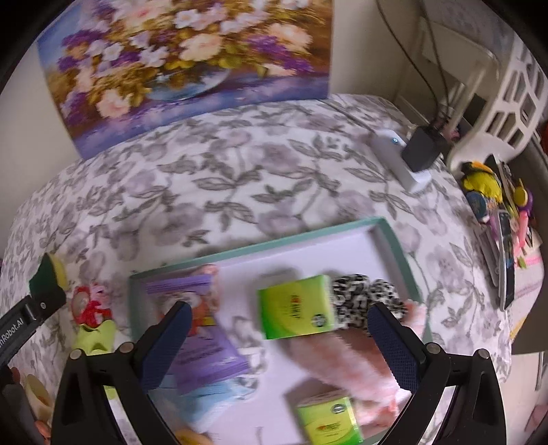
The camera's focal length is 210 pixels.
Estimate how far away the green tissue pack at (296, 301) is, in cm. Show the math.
Physical size ≈ 4.6 cm
Opposite edges: (293, 281), (301, 335)
Size in the image = sqrt((301 - 293)^2 + (335 - 281)^2) = 55 px
Depth = focal length * physical size / size in the image = 210 * 4.6 / 55 = 17.6 cm
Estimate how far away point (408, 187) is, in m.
0.268
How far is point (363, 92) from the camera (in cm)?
41.5
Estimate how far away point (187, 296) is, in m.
0.152
